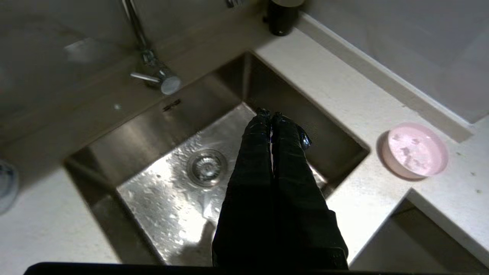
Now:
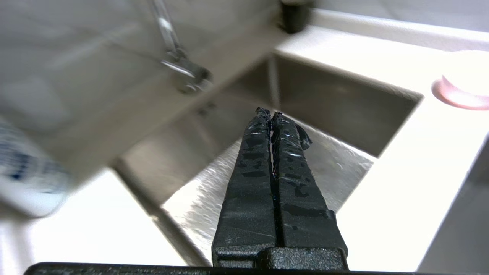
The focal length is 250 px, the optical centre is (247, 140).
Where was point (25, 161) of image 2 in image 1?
out of view
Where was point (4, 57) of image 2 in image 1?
out of view
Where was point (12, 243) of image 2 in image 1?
out of view
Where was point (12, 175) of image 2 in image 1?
out of view
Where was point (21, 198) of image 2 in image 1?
out of view
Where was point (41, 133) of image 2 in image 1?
out of view
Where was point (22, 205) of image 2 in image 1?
out of view
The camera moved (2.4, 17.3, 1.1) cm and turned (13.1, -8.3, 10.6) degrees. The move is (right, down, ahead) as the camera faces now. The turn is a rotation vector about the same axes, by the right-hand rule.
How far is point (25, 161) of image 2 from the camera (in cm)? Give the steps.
Same point in image 1: out of view, so can't triangulate
Depth by eye ~ 38.3 cm
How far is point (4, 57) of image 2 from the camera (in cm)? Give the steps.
Same point in image 1: out of view, so can't triangulate
Depth by eye ~ 40.4 cm
